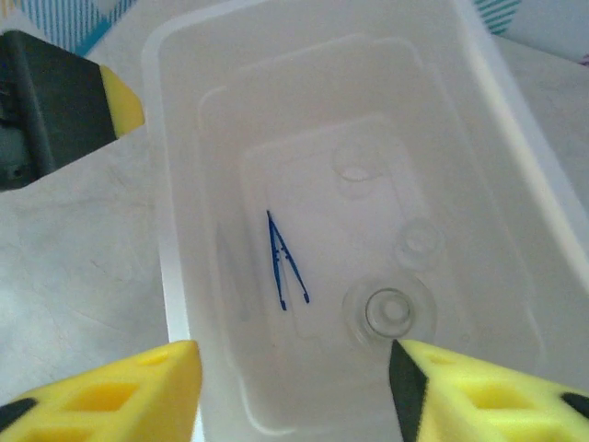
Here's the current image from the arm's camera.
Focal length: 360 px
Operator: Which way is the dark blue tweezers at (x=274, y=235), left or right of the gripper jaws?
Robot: left
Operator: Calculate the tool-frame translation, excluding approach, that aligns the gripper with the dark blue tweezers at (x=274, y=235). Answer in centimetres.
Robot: left by 2.0, down by 11.4
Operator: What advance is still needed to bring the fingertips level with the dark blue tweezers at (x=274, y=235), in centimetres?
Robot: 27.8
